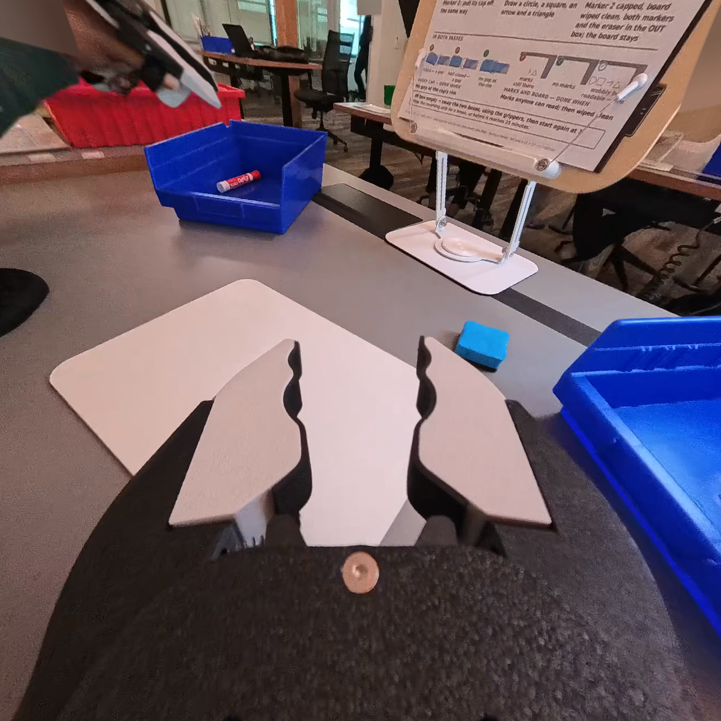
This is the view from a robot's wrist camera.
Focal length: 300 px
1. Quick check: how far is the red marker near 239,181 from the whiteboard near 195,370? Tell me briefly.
Close to 0.517m.
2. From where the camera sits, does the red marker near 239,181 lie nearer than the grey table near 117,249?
no
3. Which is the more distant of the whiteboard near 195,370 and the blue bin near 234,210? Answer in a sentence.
The blue bin is further.
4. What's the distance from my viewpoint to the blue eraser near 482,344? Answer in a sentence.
Its depth is about 0.323m.
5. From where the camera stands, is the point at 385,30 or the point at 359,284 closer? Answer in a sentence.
The point at 359,284 sits closer.
